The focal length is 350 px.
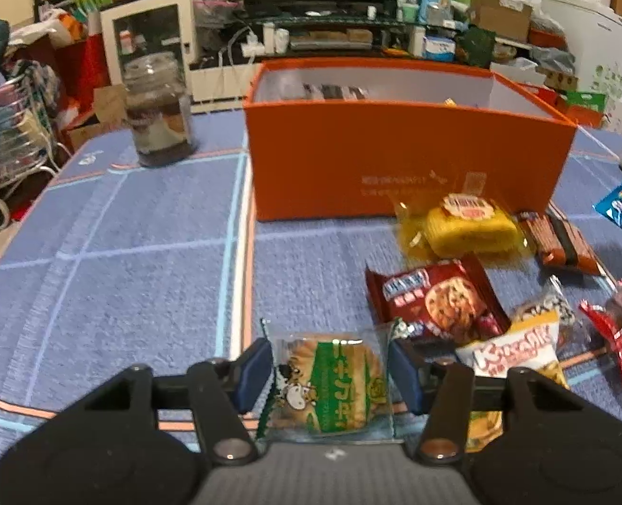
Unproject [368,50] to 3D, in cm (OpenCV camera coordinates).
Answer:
(23.5, -88.7, 135.8)

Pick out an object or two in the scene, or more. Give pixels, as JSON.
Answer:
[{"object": "clear green-printed biscuit packet", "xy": [332, 388]}]

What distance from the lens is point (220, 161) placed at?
38.5cm

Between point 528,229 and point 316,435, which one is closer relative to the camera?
point 316,435

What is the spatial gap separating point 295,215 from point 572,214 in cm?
29.2

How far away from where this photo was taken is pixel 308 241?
27.7cm

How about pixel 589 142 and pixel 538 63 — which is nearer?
pixel 589 142

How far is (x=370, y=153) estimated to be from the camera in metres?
0.252

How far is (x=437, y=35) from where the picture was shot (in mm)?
1295

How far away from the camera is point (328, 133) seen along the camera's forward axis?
24.1 cm

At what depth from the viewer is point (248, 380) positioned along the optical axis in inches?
4.15

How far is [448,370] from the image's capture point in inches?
3.65

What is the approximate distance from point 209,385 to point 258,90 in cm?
27.8

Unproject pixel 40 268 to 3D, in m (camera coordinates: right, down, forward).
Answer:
(-0.260, 0.014, 0.264)

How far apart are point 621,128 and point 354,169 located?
7.019 feet

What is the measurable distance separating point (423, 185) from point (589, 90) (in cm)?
189.5

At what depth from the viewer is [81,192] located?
1.180 ft

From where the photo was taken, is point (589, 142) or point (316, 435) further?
point (589, 142)
